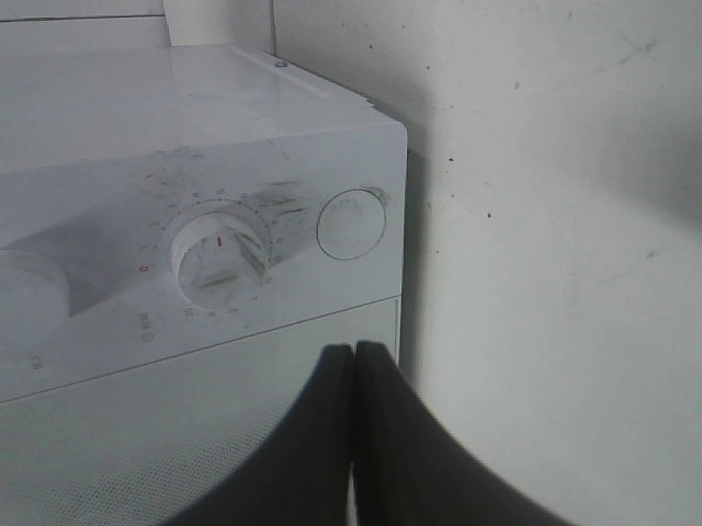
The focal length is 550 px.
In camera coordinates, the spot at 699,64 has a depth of 14 centimeters.
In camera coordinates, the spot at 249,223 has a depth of 23 centimeters.
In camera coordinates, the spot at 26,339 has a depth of 20 centimeters.
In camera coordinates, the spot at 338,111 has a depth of 26 centimeters.
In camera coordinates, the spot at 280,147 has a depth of 23 centimeters.
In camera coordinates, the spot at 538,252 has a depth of 21 centimeters.
